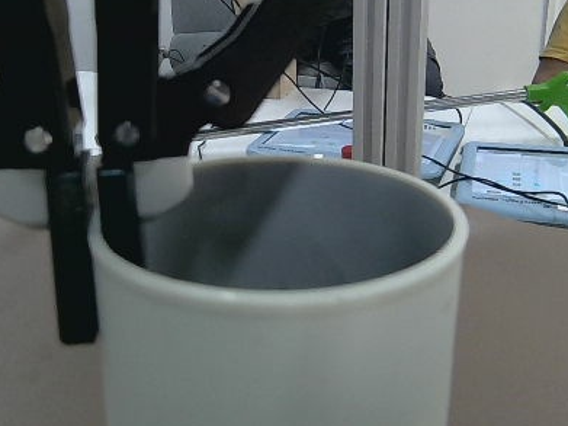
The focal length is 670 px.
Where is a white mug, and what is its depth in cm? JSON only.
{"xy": [281, 330], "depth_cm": 11.2}
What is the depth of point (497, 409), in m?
0.414
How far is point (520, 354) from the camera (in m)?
0.460
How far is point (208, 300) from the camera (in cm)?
11.2
